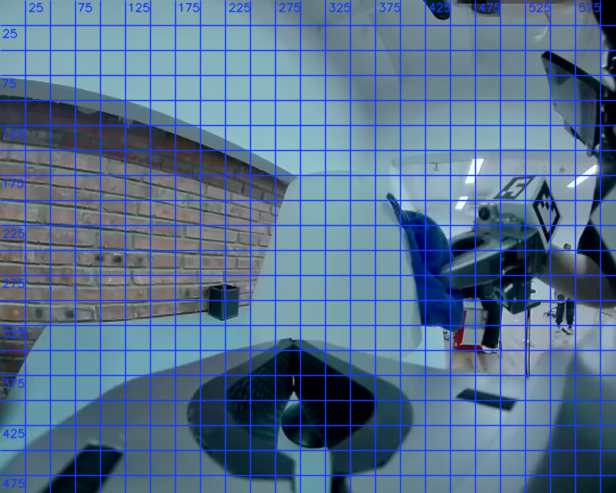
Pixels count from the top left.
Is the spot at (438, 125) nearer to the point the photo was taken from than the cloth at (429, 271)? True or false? false
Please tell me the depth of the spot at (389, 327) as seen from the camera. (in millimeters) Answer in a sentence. That's 145 mm.
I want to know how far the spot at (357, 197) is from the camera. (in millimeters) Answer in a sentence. The depth is 173 mm.
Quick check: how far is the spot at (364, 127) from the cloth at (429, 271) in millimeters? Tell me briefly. Best guess: 2215 mm.
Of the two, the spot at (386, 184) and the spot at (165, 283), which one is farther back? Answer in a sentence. The spot at (386, 184) is further.
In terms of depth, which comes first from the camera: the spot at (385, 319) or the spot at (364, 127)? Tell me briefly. Going with the spot at (385, 319).
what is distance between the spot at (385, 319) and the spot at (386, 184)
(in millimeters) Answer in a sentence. They're about 1986 mm apart.
